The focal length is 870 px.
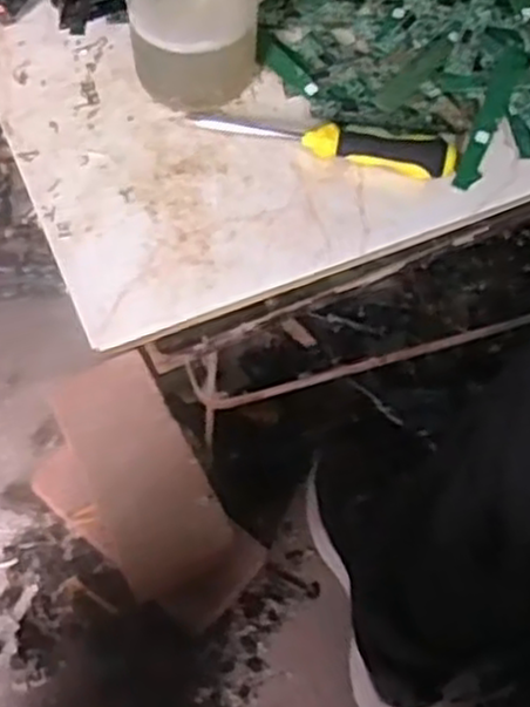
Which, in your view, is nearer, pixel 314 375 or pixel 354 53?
pixel 354 53

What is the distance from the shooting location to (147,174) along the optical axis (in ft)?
1.623

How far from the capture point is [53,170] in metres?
0.492

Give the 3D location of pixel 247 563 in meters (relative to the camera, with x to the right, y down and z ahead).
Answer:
(-0.016, 0.186, 0.779)

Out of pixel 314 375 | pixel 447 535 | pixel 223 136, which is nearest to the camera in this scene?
pixel 223 136

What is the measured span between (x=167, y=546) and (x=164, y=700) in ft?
0.472

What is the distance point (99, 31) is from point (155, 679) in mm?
544

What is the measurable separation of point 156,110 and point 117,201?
0.071 meters

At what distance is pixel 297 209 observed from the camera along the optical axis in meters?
0.490

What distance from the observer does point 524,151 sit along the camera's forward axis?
20.46 inches

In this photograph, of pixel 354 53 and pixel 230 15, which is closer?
pixel 230 15

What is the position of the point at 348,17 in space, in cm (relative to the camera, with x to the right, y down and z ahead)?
(5.1, -20.9, 54.6)

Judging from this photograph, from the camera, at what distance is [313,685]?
78.2cm

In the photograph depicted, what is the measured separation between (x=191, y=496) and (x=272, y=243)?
0.339m

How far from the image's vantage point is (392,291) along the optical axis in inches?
37.12

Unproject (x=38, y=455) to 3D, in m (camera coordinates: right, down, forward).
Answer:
(-0.232, 0.104, 0.878)

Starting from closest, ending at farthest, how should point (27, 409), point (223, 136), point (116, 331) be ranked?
point (116, 331) < point (223, 136) < point (27, 409)

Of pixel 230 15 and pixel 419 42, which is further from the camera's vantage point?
pixel 419 42

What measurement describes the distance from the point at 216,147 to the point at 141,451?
34.7cm

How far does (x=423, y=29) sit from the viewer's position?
20.75 inches

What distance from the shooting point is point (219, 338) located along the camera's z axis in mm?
467

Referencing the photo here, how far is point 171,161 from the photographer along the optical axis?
0.501 metres

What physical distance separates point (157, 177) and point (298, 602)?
1.531 ft
